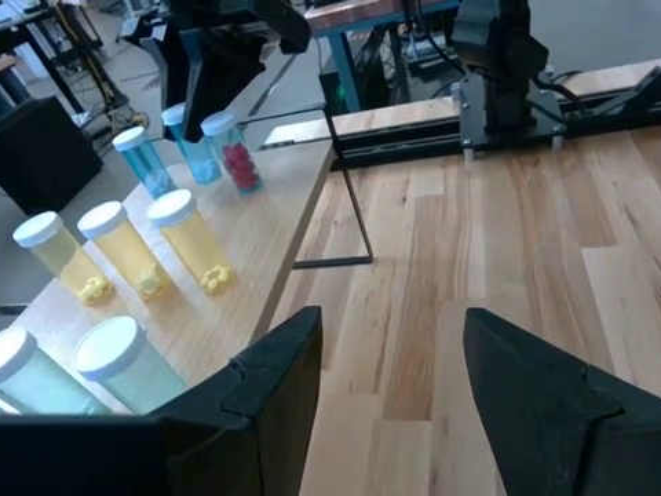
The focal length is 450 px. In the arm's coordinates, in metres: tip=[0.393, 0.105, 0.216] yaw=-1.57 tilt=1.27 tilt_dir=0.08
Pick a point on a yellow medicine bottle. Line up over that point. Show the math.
Yellow medicine bottle: pixel (42, 234)
Going straight down, the gripper lands: below the picture
Offset right in the picture ≈ -0.215 m
Offset up in the picture ≈ 0.142 m
Picture right, in the arm's axes = (cos(yaw), sin(yaw)) = (cos(-1.57), sin(-1.57)) = (0.001, -1.000)
Picture up, in the arm's axes = (-sin(yaw), cos(yaw)) = (1.000, 0.001)
Move = offset right * picture right + offset up * picture up = -0.215 * (0.001, -1.000) + 0.142 * (1.000, 0.001) = (0.142, 0.215) m
New position = tip + move = (0.393, 0.105) + (0.142, 0.215) = (0.535, 0.320) m
Distance to move = sqrt(0.142^2 + 0.215^2) = 0.258 m
Already lined up (within 0.02 m)? 0.258 >= 0.02, so no
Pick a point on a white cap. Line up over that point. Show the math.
White cap: pixel (2, 356)
Going straight down, the gripper lands: below the picture
Offset right in the picture ≈ -0.167 m
Offset up in the picture ≈ 0.041 m
Picture right, in the arm's axes = (cos(yaw), sin(yaw)) = (cos(-1.57), sin(-1.57)) = (0.001, -1.000)
Picture up, in the arm's axes = (-sin(yaw), cos(yaw)) = (1.000, 0.001)
Move = offset right * picture right + offset up * picture up = -0.167 * (0.001, -1.000) + 0.041 * (1.000, 0.001) = (0.041, 0.167) m
New position = tip + move = (0.393, 0.105) + (0.041, 0.167) = (0.434, 0.272) m
Distance to move = sqrt(0.041^2 + 0.167^2) = 0.172 m
Already lined up (within 0.02 m)? 0.172 >= 0.02, so no
